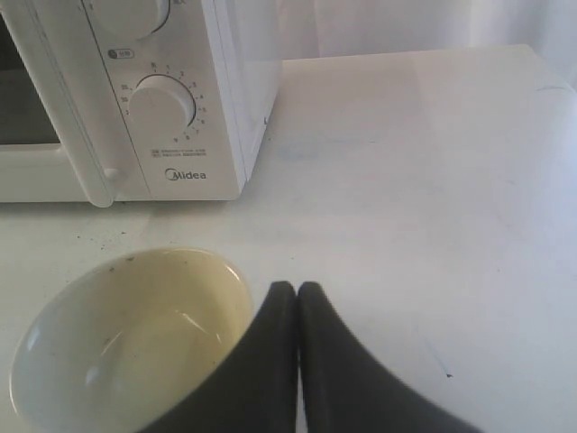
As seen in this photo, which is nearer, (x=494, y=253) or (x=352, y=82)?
(x=494, y=253)

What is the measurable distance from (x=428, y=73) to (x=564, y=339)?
1.380 feet

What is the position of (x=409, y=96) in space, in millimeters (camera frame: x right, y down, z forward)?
(153, -128, 556)

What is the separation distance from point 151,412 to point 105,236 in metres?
0.179

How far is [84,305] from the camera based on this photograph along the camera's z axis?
0.909 ft

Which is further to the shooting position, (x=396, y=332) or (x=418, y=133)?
(x=418, y=133)

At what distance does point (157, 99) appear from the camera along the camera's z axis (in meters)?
0.317

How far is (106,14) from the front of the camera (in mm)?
287

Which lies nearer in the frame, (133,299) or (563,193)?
(133,299)

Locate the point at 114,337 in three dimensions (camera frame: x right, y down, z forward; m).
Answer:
(-0.112, 0.091, 0.292)

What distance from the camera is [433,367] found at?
0.266 metres

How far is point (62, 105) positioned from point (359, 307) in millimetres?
252

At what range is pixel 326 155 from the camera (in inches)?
18.27

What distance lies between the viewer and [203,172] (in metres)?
0.370

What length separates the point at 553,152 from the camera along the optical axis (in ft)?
1.404

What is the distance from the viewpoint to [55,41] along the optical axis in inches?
11.72

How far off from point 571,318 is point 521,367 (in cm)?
5.3
